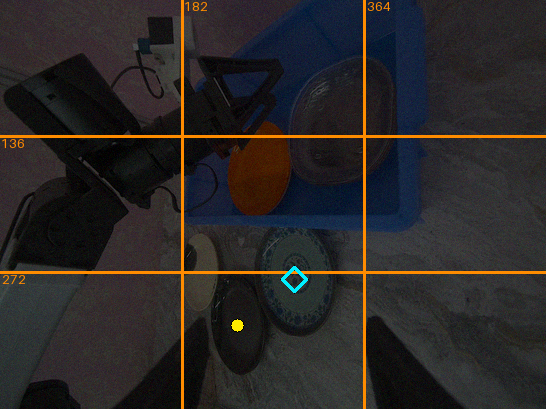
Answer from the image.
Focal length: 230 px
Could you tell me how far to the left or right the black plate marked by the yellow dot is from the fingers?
left by 8.5 cm
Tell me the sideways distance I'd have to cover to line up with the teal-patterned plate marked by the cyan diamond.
right by 1.4 cm
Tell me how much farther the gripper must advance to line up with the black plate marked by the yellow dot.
21.2 cm
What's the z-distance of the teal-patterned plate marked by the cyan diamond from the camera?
34.8 cm
